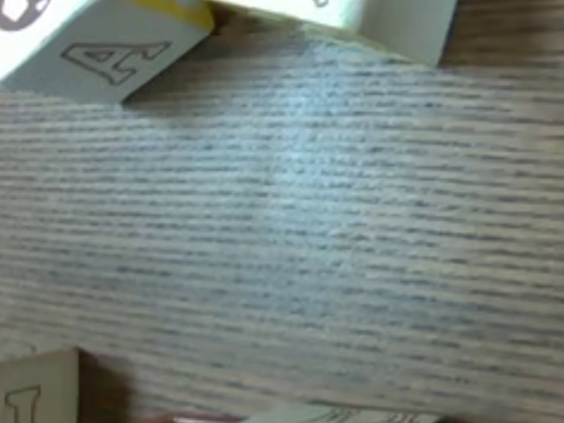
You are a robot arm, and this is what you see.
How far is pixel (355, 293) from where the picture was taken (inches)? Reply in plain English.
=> From where the picture was taken, pixel (355, 293) is about 5.3 inches away.
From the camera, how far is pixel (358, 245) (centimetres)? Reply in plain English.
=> The camera sees pixel (358, 245) at a depth of 13.5 centimetres.
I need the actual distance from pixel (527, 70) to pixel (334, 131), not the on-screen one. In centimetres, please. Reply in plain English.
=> Taking depth into account, pixel (527, 70) and pixel (334, 131) are 3.6 centimetres apart.
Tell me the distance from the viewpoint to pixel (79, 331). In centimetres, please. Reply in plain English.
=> The range from the camera to pixel (79, 331) is 17.3 centimetres.
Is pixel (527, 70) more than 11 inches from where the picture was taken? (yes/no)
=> No.
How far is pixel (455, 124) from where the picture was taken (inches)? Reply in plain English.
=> The distance from the camera to pixel (455, 124) is 4.9 inches.
